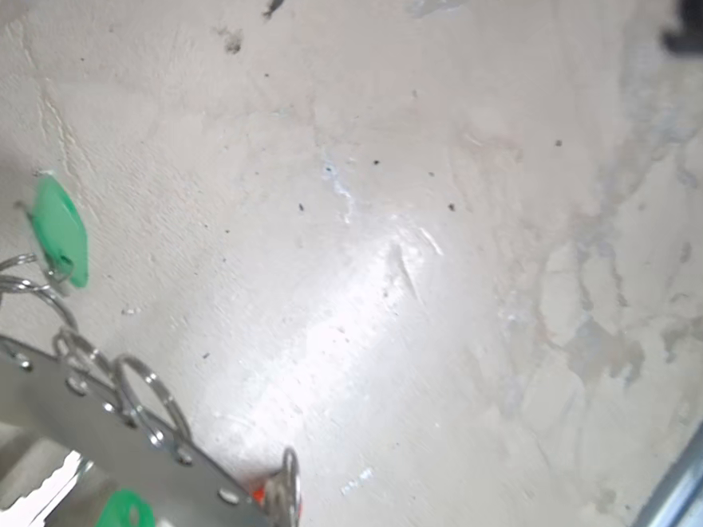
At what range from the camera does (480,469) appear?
0.259 meters

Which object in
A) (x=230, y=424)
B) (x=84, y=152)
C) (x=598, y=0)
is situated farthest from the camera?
(x=598, y=0)

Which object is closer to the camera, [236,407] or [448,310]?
[236,407]

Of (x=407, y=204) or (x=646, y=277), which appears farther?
(x=646, y=277)

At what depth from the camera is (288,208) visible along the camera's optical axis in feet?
0.666

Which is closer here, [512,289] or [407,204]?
[407,204]

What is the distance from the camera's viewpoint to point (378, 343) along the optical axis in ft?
0.745

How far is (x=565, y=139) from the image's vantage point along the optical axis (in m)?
0.254

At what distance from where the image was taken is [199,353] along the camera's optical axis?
19.5cm

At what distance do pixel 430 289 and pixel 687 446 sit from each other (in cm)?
17.8

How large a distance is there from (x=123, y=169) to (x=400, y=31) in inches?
4.63

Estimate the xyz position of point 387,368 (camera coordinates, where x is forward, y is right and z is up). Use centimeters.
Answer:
(23.1, 1.3, -4.1)

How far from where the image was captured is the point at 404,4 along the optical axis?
0.213 metres

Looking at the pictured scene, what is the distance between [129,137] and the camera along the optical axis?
6.88 inches

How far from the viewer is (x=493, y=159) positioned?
0.786ft

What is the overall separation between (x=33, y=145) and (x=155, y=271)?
0.056m

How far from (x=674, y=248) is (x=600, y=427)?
0.293ft

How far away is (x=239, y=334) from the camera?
0.201 meters

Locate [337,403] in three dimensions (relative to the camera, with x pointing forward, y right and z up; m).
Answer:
(0.222, -0.008, -0.053)

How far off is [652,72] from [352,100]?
151 mm

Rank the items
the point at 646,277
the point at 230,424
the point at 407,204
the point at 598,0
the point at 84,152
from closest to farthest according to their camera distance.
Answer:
1. the point at 84,152
2. the point at 230,424
3. the point at 407,204
4. the point at 598,0
5. the point at 646,277

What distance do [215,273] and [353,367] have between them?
0.069 m

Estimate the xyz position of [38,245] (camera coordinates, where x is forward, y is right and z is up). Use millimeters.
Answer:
(166, -106, 6)
